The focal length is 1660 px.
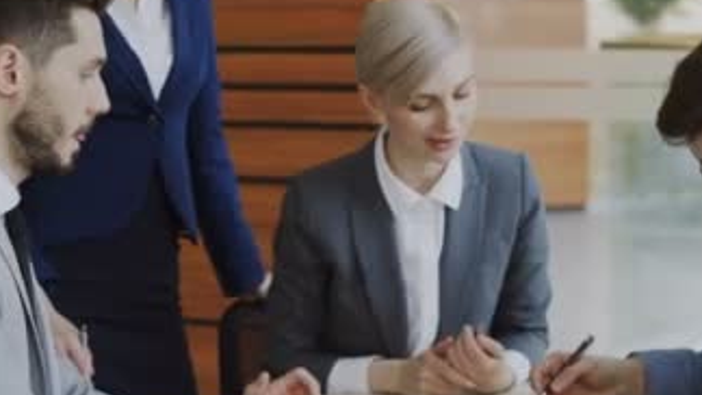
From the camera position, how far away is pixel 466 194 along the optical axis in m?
3.15

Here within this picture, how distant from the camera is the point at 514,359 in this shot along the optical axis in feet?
9.93

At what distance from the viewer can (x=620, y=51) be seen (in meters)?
6.43

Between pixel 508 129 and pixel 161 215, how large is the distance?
312cm

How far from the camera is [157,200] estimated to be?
3539mm

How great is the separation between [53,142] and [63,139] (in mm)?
18

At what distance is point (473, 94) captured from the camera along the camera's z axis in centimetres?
310

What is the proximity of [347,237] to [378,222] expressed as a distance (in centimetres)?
6

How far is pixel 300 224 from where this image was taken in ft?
10.3

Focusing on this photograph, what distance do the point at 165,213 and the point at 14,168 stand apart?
4.04 ft

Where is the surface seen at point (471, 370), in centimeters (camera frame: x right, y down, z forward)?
(21, 29, 285)

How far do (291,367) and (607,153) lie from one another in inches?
150

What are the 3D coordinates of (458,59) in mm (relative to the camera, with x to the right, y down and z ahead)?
(198, -254, 3067)

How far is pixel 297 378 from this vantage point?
262 cm

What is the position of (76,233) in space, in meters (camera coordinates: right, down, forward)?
(-0.57, 0.07, 3.47)

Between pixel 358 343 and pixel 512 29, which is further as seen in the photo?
pixel 512 29

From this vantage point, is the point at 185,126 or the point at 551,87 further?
the point at 551,87

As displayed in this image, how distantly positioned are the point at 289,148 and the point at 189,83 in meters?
2.28

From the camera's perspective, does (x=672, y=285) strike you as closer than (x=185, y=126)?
No

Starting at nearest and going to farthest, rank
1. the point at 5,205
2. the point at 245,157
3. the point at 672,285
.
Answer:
the point at 5,205 < the point at 245,157 < the point at 672,285

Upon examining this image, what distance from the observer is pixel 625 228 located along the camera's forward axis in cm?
714

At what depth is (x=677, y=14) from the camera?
6.45 meters

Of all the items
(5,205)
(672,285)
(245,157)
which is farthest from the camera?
(672,285)
